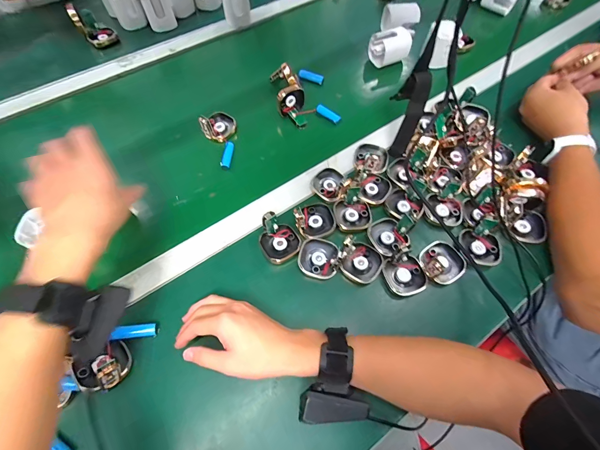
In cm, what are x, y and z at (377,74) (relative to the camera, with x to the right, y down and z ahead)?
(16.1, -31.3, 62.0)

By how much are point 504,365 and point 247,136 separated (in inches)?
33.97

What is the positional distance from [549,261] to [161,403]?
0.538 metres

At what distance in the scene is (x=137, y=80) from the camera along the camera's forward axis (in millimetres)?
833

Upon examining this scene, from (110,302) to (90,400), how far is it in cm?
13.4

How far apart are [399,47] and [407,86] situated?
0.248m

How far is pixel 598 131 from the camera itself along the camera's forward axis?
60.7 cm

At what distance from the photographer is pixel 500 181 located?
0.453 meters

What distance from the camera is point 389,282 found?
396 millimetres

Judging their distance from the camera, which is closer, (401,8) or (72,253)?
(72,253)

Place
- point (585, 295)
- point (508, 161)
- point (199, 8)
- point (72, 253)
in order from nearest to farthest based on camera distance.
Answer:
point (72, 253)
point (585, 295)
point (508, 161)
point (199, 8)

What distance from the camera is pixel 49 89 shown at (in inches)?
22.59

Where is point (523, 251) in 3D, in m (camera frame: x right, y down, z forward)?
(0.315, 0.037, 0.420)

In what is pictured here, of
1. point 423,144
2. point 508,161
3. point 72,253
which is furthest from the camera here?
point 508,161

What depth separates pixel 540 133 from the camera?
1.745 feet

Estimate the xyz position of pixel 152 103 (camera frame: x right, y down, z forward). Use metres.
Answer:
(-0.438, -0.359, 0.884)

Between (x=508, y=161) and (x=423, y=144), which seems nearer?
(x=423, y=144)

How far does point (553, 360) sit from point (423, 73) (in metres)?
0.563

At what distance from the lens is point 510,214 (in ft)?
1.399

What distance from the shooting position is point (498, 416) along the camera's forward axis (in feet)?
0.944

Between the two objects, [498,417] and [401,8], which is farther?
[401,8]

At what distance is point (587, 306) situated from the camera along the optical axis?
0.367 m

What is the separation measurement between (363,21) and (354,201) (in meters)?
0.548
